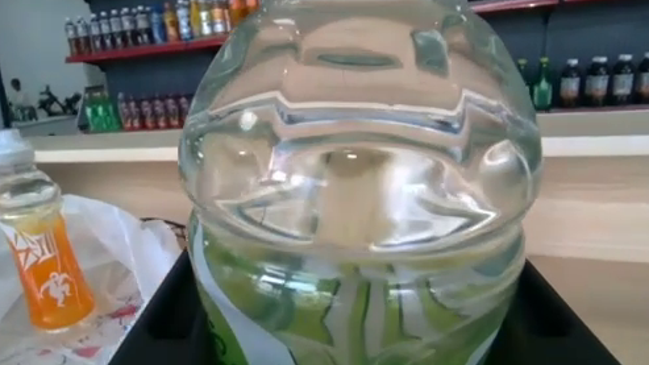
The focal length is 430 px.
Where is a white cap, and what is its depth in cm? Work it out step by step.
Position in the image: (8, 150)
Opposite edges: (10, 129), (10, 165)
Size in the image = 165 - 129 = 36 px
Real size ≈ 3.7 cm
Depth = focal length × real size / size in the image = 430 × 3.7 / 36 = 44.2 cm
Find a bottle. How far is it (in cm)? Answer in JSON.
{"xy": [23, 199], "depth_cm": 42.8}
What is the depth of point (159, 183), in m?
0.72
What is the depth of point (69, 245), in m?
0.48
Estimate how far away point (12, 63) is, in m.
2.93
